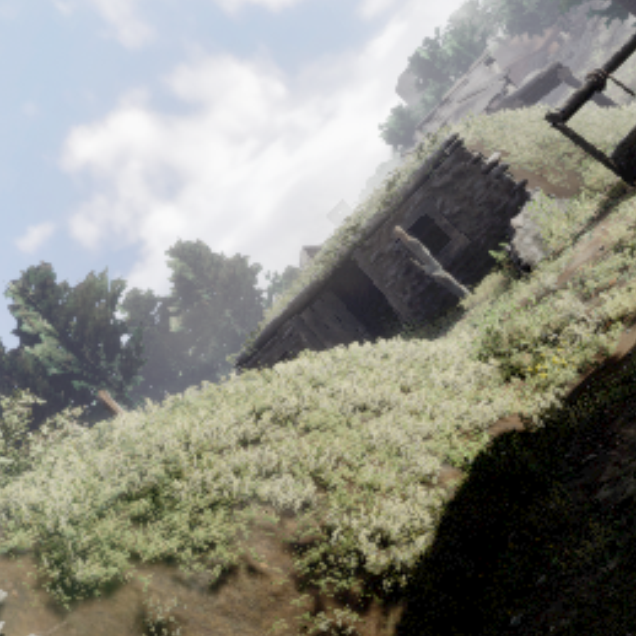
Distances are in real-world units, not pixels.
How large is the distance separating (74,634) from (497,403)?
18.0ft

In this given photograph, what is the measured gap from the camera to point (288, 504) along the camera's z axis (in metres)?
7.08

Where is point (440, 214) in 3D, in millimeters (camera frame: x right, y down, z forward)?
(2497, -2162, 18376)

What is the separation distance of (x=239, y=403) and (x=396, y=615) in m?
3.29

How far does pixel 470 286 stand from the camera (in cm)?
1701

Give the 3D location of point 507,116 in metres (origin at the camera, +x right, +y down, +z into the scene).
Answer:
(4.13, -4.54, 19.90)

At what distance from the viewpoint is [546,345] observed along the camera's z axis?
10511 mm

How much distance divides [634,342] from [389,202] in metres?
10.6

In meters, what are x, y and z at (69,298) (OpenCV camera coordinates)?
(-12.45, -0.91, 37.73)

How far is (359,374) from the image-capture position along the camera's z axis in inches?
384

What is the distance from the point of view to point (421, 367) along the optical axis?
404 inches

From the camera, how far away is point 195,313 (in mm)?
59373

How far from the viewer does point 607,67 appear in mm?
14912

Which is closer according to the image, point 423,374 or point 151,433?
point 151,433

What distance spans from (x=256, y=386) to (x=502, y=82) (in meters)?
35.2

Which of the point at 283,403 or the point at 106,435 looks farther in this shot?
the point at 283,403

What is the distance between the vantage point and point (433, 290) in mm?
18975

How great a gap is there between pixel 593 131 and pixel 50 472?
53.3 ft

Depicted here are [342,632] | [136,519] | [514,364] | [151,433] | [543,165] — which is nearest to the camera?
[342,632]

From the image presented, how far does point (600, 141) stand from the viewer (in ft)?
62.2

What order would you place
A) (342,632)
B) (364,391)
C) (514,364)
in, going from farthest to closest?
(514,364) → (364,391) → (342,632)

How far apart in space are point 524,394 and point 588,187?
973 centimetres

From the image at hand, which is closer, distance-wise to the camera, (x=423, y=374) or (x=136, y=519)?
(x=136, y=519)
